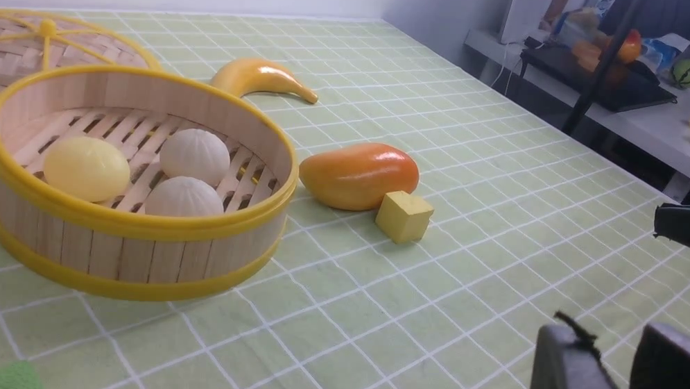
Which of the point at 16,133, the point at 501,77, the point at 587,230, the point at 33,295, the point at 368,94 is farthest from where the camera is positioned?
the point at 501,77

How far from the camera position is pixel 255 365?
16.42 inches

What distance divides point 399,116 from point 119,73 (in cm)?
42.7

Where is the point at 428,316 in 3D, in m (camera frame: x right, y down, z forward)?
(0.071, 0.103, 0.523)

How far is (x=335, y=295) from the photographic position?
507 mm

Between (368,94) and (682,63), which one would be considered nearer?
(368,94)

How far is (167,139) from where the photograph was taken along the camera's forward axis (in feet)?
1.68

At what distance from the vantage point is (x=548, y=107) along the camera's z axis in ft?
4.84

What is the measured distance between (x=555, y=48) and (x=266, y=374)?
53.91 inches

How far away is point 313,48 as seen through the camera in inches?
39.48

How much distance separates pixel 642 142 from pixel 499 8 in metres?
0.52

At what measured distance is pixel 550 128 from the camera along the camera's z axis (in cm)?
106.7

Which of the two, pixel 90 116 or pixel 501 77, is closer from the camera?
pixel 90 116

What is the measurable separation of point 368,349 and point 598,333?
244 mm

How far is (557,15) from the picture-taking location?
1.71 meters

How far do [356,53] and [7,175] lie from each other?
2.427 ft

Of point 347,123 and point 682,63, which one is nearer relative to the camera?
point 347,123

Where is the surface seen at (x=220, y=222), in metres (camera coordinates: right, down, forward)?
(-0.084, 0.019, 0.424)

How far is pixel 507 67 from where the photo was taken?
5.027 ft

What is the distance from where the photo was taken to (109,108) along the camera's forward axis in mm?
560

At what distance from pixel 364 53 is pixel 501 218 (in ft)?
1.52

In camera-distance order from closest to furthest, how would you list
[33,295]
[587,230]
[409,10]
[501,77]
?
1. [33,295]
2. [587,230]
3. [409,10]
4. [501,77]

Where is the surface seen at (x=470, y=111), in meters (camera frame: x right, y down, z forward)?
(0.202, -0.133, 1.006)
